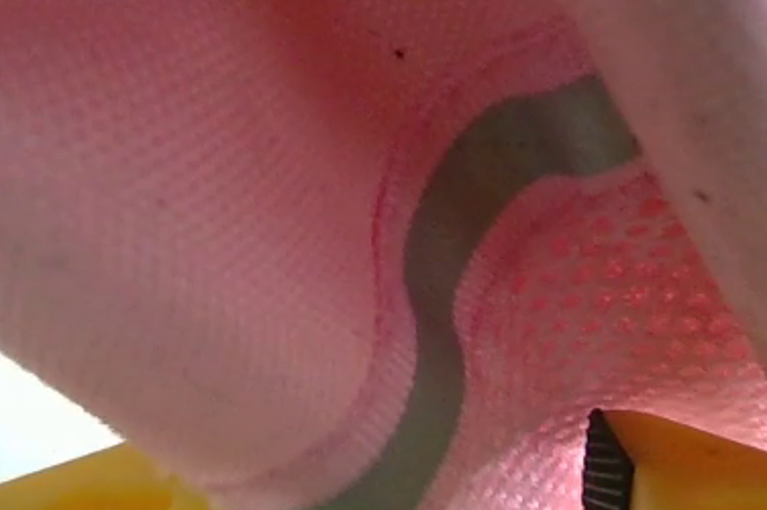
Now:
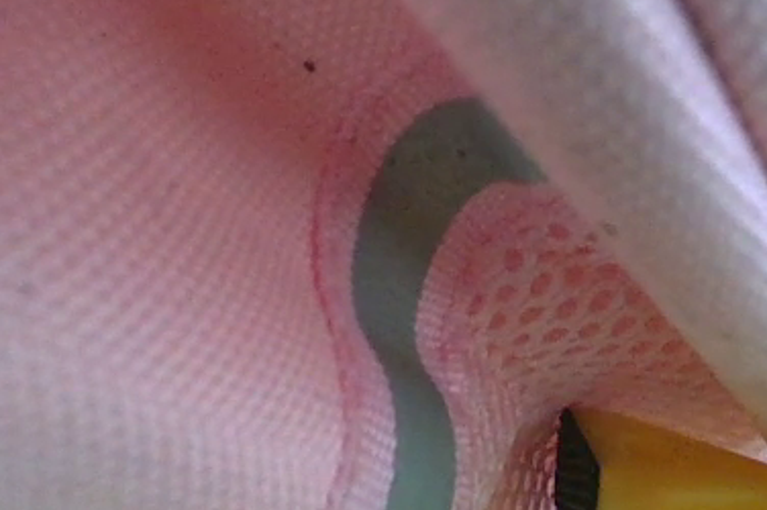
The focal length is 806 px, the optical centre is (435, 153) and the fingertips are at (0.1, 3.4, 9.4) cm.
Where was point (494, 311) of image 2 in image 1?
[531, 293]
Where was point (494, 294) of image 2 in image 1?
[535, 278]
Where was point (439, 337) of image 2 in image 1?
[476, 305]
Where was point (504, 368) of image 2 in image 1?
[531, 347]
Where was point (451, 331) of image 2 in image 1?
[488, 302]
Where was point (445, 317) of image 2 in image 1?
[486, 289]
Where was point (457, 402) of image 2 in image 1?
[477, 366]
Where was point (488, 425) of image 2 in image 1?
[503, 395]
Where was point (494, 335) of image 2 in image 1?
[526, 316]
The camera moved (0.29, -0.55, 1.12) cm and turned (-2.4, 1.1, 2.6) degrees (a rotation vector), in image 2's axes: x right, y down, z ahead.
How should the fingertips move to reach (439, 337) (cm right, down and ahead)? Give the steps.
In image 1: (476, 305)
Lens distortion: small
Corrected for the turn = (476, 305) rotated by (2.4, -1.1, -2.6) degrees = (466, 269)
Disparity in y = 269 − 337 = -68 px
Pixels from centre = 269 − 153 = 116 px
Depth = (focal length × move down − pixels from centre × move ahead) ÷ disparity = (806 × (-0.55) − 116 × 1.12) ÷ (-68) = (-443.3 − 129.92) ÷ (-68) = -573.22 ÷ (-68) = 8.4 cm
Right of the camera = (x − centre x) × depth ÷ focal length = (439 − 435) × 8.4 ÷ 806 = 0.0 cm
Down from the camera = (y − centre y) × depth ÷ focal length = (337 − 153) × 8.4 ÷ 806 = 1.9 cm
Offset = (right, down, depth) − fingertips = (0.0, 1.9, 8.4) − (0.1, 3.4, 9.4) = (-0.1, -1.5, -1.0) cm
Is that point where the fingertips would close? maybe
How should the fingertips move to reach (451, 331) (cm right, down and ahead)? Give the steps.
In image 1: (488, 302)
Lens distortion: small
Corrected for the turn = (488, 302) rotated by (2.4, -1.1, -2.6) degrees = (478, 265)
Disparity in y = 265 − 331 = -66 px
Pixels from centre = 265 − 153 = 112 px
Depth = (focal length × move down − pixels from centre × move ahead) ÷ disparity = (806 × (-0.55) − 112 × 1.12) ÷ (-66) = (-443.3 − 125.44) ÷ (-66) = -568.74 ÷ (-66) = 8.6 cm
Right of the camera = (x − centre x) × depth ÷ focal length = (451 − 435) × 8.6 ÷ 806 = 0.2 cm
Down from the camera = (y − centre y) × depth ÷ focal length = (331 − 153) × 8.6 ÷ 806 = 1.9 cm
Offset = (right, down, depth) − fingertips = (0.2, 1.9, 8.6) − (0.1, 3.4, 9.4) = (0.1, -1.5, -0.8) cm
Is that point where the fingertips would close? maybe
